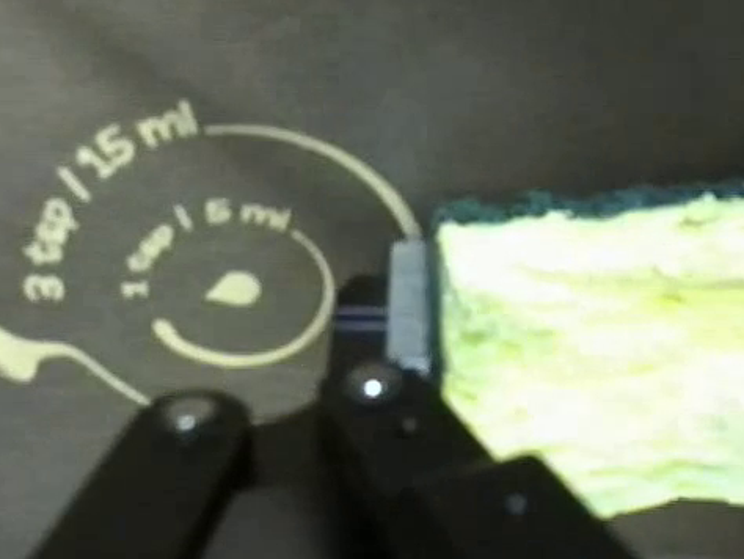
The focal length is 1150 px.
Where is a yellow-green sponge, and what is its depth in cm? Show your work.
Position in the image: (661, 341)
Edge pixels: (671, 195), (686, 501)
Span in the image = sqrt((686 - 671)^2 + (501 - 195)^2) = 306 px
Physical span: about 4.4 cm
Depth = focal length * physical span / span in the image = 1150 * 4.4 / 306 = 16.5 cm
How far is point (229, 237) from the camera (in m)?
0.17
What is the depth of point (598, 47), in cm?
15.1
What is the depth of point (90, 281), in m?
0.17
